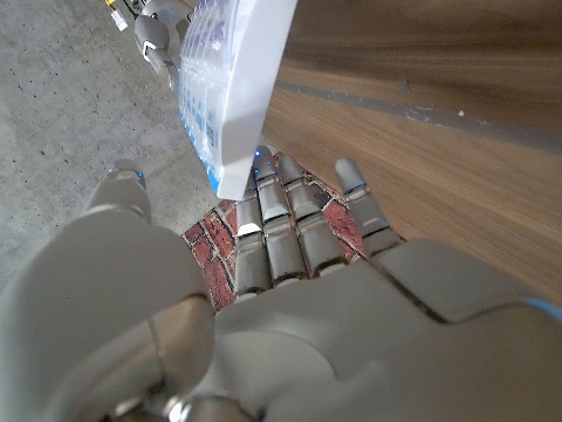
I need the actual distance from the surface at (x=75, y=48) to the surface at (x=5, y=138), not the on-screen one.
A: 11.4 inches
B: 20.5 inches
A
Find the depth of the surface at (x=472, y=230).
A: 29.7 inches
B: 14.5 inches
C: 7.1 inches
B
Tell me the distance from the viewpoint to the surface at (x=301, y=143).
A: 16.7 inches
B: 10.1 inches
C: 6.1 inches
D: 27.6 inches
D
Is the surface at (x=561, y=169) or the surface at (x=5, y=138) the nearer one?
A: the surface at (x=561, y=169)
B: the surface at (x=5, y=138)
A
